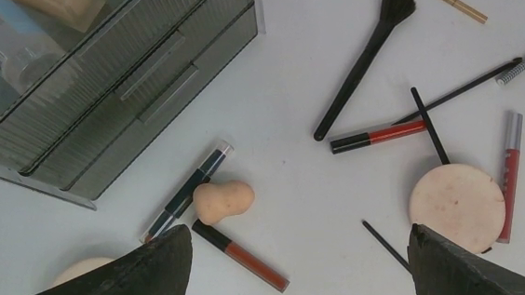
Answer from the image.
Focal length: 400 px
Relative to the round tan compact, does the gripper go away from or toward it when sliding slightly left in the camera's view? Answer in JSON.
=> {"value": "away from"}
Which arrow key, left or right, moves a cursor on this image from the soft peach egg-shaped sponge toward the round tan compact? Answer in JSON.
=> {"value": "right"}
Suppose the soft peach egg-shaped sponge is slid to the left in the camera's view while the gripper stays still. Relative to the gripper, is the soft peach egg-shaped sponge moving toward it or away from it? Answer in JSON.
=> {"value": "away from it"}
